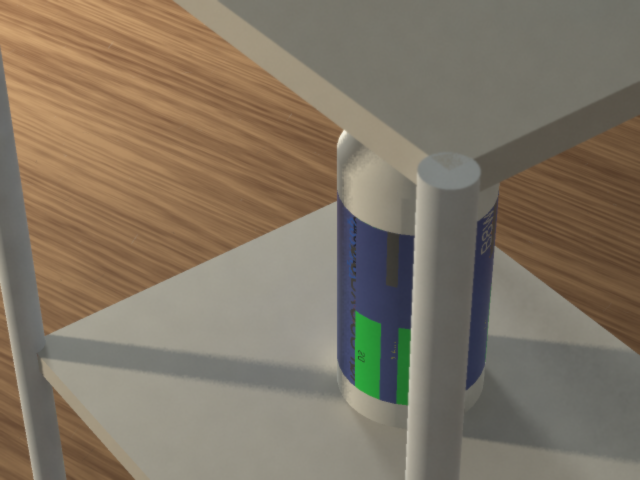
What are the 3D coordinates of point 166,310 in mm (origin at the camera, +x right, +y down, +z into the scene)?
(-77, 35, 811)

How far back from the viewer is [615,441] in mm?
739

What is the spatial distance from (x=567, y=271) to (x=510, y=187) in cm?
11.6

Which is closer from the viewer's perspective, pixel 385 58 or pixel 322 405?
pixel 385 58

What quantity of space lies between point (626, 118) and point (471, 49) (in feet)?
0.16

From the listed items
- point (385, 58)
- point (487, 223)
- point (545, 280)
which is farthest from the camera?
point (545, 280)

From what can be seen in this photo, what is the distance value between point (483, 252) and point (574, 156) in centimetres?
72.8

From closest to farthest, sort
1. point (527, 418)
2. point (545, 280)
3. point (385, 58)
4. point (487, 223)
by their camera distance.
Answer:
point (385, 58)
point (487, 223)
point (527, 418)
point (545, 280)

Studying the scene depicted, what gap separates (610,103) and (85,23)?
1178mm

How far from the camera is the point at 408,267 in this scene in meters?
0.69

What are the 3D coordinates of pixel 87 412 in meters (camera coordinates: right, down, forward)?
(-0.108, 0.080, 0.758)

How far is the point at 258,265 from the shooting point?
32.97 inches

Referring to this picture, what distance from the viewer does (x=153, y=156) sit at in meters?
1.41

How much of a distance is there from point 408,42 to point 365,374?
0.28 metres

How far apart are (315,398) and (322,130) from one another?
699 millimetres

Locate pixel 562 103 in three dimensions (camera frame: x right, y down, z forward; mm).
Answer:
(68, -38, 453)

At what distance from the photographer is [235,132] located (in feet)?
4.72

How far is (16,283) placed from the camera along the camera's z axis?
75.7cm

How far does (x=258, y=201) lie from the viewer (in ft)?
4.46

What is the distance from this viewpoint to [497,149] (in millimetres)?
438

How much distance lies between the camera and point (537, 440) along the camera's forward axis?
740 millimetres
